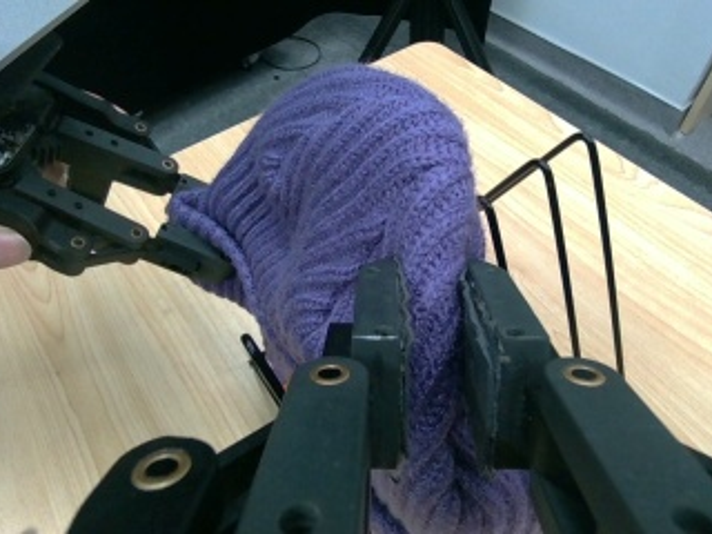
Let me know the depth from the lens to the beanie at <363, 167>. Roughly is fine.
12 cm.

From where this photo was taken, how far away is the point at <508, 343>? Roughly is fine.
7 cm.

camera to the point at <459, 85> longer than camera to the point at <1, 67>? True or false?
True.

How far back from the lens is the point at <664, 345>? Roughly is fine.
32 cm.

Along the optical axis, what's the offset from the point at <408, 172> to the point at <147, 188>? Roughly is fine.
13 cm.

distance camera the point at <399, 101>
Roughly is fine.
12 cm.

